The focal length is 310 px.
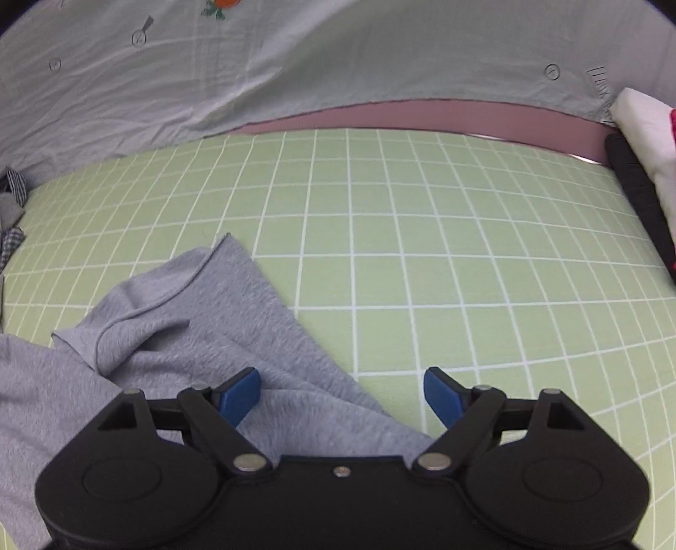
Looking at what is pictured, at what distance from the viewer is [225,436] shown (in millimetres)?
63

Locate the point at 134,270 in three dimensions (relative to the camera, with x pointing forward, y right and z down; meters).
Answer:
(0.227, -0.181, -0.019)

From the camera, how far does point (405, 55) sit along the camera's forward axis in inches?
11.38

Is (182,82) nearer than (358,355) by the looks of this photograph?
No

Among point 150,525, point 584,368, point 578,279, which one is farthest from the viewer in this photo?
point 578,279

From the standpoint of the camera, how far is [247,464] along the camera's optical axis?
5.3 centimetres

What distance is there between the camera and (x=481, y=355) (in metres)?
0.18

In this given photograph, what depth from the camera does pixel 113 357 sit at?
0.17 meters

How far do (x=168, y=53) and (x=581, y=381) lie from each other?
1.750 feet

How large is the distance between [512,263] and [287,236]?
0.587 ft

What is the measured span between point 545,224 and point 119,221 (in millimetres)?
434

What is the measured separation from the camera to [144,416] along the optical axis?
0.07 metres

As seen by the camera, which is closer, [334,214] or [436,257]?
[436,257]

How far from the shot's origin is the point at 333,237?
0.788 ft

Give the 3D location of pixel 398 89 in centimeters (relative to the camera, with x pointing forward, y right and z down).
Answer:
(32.3, 6.5, -24.6)

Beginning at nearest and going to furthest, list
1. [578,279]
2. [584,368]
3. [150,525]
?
[150,525] < [584,368] < [578,279]

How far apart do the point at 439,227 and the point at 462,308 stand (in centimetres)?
7.8

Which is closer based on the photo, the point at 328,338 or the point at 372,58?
the point at 328,338

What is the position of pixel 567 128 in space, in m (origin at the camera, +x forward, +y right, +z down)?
(0.323, 0.319, -0.235)

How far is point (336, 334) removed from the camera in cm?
19.2

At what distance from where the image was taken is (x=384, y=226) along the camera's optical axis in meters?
0.25

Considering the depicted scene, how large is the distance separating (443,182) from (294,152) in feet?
0.53

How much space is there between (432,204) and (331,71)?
0.684 ft
